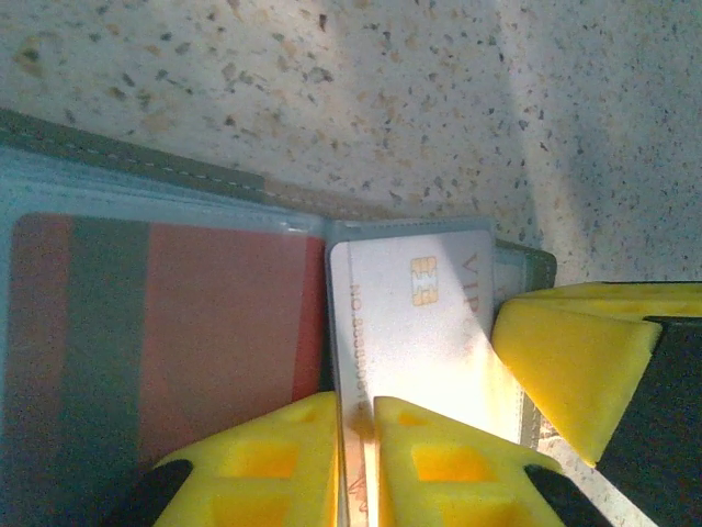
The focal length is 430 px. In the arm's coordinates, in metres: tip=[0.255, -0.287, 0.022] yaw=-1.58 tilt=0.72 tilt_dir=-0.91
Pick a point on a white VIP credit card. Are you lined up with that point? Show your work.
White VIP credit card: pixel (410, 295)
Going straight down, the gripper lands at: (354, 418)
Offset right in the image ≈ 0.017 m
Offset up in the image ≈ 0.026 m
Image right, in the arm's axes = (cos(yaw), sin(yaw)) = (cos(-1.58), sin(-1.58)) = (-0.009, -1.000)
Image up, in the arm's axes = (-sin(yaw), cos(yaw)) = (1.000, -0.009)
Move = offset right × image right + offset up × image up = 0.017 × (-0.009, -1.000) + 0.026 × (1.000, -0.009) = (0.026, -0.017) m
New position = tip + move = (0.255, -0.287) + (0.026, -0.017) = (0.281, -0.304) m
Distance to move = √(0.026² + (-0.017)²) = 0.031 m
Lined up (within 0.02 m)? 0.031 ≥ 0.02, so no
